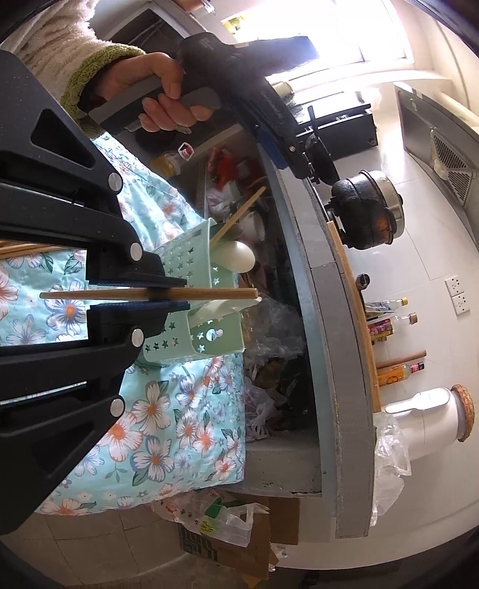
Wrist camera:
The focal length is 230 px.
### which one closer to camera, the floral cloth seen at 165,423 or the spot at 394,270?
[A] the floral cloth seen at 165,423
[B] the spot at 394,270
[A]

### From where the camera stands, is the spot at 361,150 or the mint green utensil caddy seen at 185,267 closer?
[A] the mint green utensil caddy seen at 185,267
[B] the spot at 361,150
[A]

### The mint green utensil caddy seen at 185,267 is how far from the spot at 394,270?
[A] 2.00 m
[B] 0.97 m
[B]

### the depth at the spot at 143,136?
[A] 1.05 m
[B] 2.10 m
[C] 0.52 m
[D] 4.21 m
[A]

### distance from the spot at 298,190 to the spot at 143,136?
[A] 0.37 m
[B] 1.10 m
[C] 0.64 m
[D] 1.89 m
[B]

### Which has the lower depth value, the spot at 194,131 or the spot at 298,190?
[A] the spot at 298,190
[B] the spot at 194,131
[A]

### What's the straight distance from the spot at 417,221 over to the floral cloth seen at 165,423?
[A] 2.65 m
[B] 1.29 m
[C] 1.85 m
[B]

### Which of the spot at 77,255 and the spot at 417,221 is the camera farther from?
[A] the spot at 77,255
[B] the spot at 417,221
[B]

